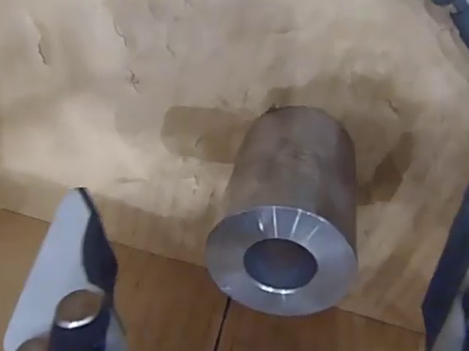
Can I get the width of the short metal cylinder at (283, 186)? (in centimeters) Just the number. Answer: 3.6
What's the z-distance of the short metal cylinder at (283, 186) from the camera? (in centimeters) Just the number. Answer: 11.6
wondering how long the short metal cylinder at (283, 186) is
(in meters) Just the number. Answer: 0.061
